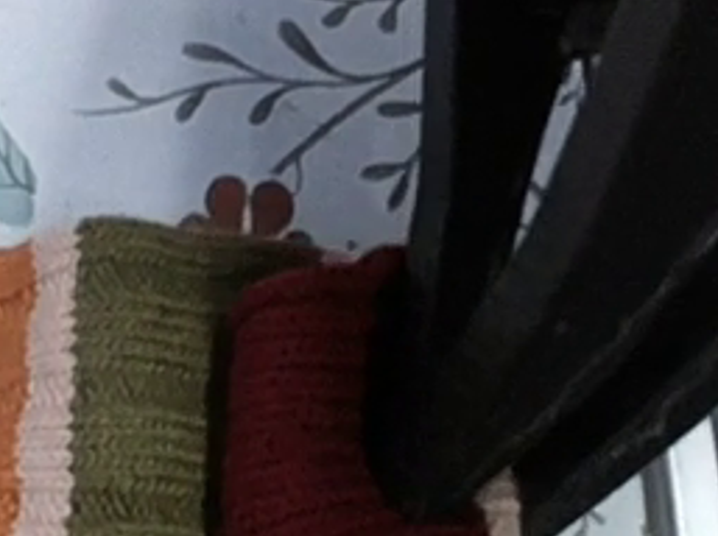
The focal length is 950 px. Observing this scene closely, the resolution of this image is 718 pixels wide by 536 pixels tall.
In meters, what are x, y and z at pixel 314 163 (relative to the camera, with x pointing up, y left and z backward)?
(0.015, 0.006, -0.137)

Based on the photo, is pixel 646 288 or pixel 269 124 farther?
pixel 269 124

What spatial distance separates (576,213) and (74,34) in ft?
0.30

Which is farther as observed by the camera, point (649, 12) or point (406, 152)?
point (406, 152)

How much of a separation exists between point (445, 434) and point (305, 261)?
0.04 meters

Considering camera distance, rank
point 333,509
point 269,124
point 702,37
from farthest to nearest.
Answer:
point 269,124 > point 333,509 > point 702,37

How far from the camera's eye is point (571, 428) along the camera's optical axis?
0.09m

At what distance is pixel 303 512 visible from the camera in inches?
3.58

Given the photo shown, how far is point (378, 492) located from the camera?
92 mm

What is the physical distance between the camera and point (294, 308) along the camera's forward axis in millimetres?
102

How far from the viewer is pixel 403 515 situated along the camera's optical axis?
8.9cm

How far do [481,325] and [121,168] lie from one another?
64 millimetres

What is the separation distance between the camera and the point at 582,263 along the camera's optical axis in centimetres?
7.5

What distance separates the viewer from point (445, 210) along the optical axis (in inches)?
3.99

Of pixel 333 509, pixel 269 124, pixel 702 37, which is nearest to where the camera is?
pixel 702 37

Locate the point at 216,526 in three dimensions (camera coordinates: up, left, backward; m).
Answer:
(-0.027, 0.015, -0.097)

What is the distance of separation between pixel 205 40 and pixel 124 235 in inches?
1.86

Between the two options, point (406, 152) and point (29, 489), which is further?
point (406, 152)

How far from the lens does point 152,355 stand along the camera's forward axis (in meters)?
0.10

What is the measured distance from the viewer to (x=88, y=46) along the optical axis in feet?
0.45

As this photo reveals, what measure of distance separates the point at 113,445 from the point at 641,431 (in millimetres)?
54

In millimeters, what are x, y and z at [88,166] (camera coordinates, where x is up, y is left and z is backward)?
(14, 37, -127)
